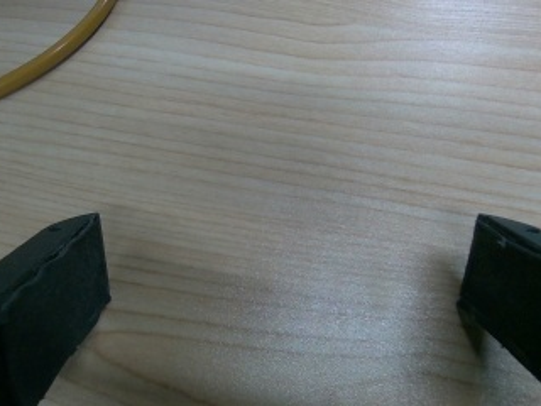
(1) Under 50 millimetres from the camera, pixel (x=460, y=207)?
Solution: no
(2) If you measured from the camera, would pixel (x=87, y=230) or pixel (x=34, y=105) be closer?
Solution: pixel (x=87, y=230)
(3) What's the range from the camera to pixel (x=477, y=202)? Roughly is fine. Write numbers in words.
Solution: one hundred thirty-three millimetres
